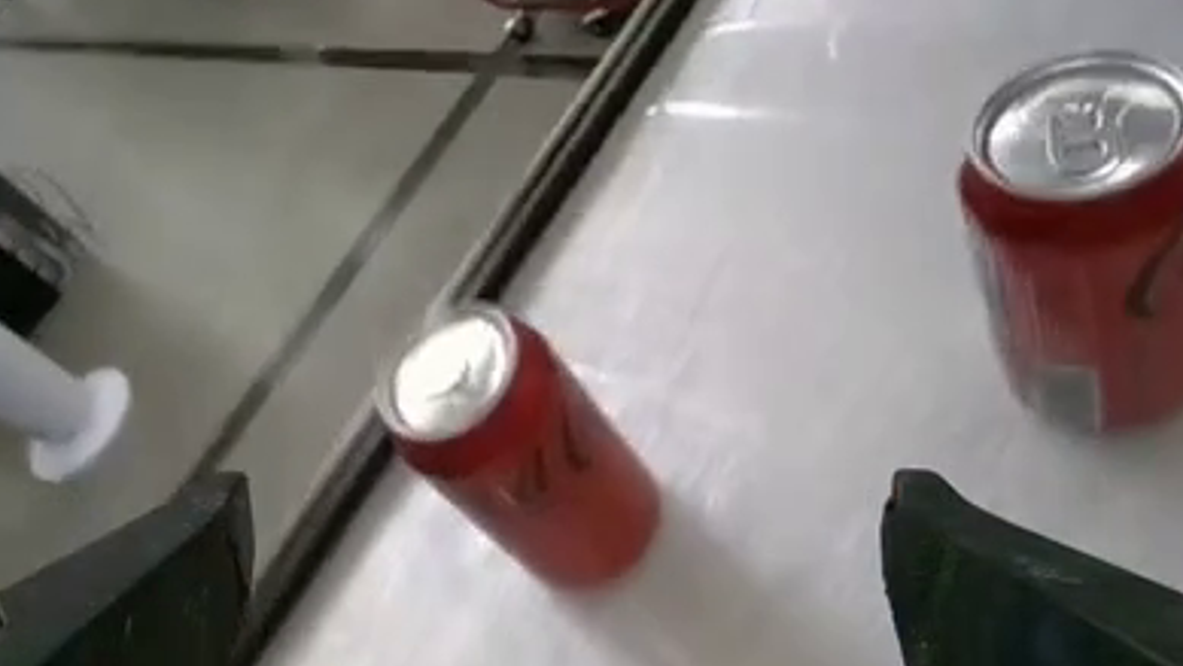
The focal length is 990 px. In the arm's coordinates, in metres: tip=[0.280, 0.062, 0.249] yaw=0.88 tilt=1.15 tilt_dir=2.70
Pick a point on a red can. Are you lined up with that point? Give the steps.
Red can: at (1093, 174)
Spot straight below the gripper: below the image
Error right in the image ~ 0.100 m
Error up in the image ~ 0.150 m
Image right, in the arm's axes = (cos(yaw), sin(yaw)) = (cos(0.88), sin(0.88)) = (0.637, 0.771)
Image up, in the arm's axes = (-sin(yaw), cos(yaw)) = (-0.771, 0.637)
Move = error right * image right + error up * image up = 0.100 * (0.637, 0.771) + 0.150 * (-0.771, 0.637) = (-0.052, 0.173) m
Goal = tip + move = (0.280, 0.062) + (-0.052, 0.173) = (0.228, 0.235) m
Length of the move = sqrt((-0.052)**2 + 0.173**2) = 0.181 m
Lined up (within 0.02 m)? 0.181 >= 0.02, so no
